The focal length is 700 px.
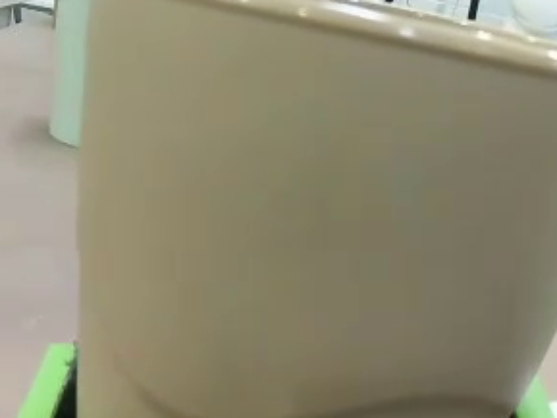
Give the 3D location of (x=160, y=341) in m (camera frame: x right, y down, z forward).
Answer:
(-0.012, 0.014, 0.073)

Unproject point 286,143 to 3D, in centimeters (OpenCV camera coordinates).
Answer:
(0.1, -0.6, 6.0)

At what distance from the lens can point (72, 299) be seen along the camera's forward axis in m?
0.310

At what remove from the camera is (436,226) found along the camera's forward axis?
6.4cm

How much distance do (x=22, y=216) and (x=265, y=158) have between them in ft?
1.138

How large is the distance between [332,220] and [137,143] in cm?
2.0

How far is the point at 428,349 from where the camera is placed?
0.071 m

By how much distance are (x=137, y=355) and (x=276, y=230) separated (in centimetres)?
2.4

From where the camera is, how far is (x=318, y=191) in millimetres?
62

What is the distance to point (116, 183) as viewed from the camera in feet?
0.227

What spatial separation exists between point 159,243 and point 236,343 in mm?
13

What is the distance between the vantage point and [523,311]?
0.073 metres

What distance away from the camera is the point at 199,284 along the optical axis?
6.8cm

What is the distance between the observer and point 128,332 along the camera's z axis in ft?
0.248

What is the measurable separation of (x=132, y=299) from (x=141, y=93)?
0.91 inches

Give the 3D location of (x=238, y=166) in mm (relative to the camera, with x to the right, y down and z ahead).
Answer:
(-4, -4, 62)

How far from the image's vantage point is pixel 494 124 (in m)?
0.060

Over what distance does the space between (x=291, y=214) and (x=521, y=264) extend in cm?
2.5
